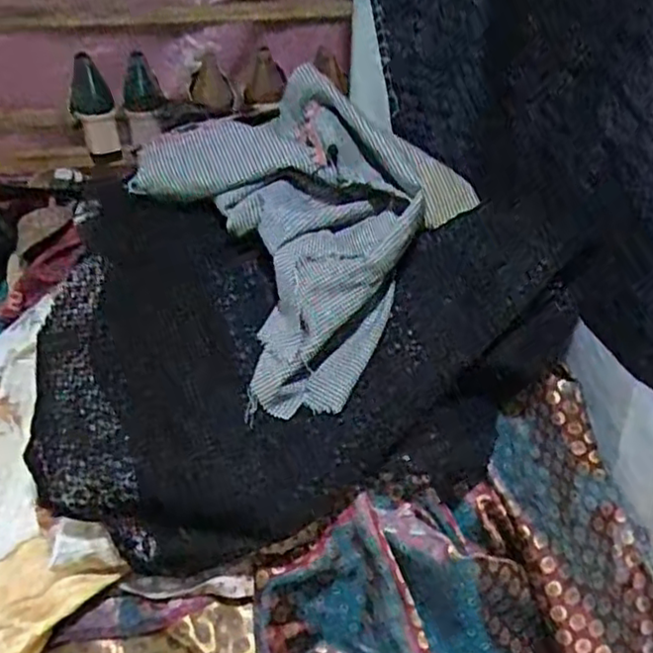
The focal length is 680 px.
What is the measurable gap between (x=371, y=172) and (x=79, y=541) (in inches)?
17.55

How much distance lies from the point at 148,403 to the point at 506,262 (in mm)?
369

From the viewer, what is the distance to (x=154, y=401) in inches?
25.42

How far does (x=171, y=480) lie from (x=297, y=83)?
1.329 feet

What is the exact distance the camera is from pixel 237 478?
0.616 metres

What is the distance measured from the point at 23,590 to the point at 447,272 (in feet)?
1.843

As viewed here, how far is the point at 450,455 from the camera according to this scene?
2.135 feet

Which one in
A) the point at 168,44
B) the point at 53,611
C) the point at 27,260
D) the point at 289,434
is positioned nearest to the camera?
the point at 289,434

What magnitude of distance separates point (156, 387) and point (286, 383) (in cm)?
13.6

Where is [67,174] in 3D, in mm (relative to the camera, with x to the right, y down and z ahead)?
(-485, -285, 1275)

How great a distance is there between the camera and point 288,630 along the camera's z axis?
67.6cm

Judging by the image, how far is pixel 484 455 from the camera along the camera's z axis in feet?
2.202

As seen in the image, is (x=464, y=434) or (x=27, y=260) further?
(x=27, y=260)

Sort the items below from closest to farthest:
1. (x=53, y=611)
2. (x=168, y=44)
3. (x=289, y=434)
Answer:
(x=289, y=434) → (x=53, y=611) → (x=168, y=44)

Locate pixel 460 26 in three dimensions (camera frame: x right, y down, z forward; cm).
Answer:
(19.7, -44.1, 100.0)

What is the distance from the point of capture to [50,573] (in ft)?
2.326

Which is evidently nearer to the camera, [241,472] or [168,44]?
[241,472]

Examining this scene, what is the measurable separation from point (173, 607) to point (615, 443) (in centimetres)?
54.1

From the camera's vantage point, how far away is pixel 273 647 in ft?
2.163

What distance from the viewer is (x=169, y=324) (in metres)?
0.693

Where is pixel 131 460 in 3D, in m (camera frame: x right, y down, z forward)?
(-0.178, 0.122, 0.619)

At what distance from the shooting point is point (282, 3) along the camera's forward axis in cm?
119.5
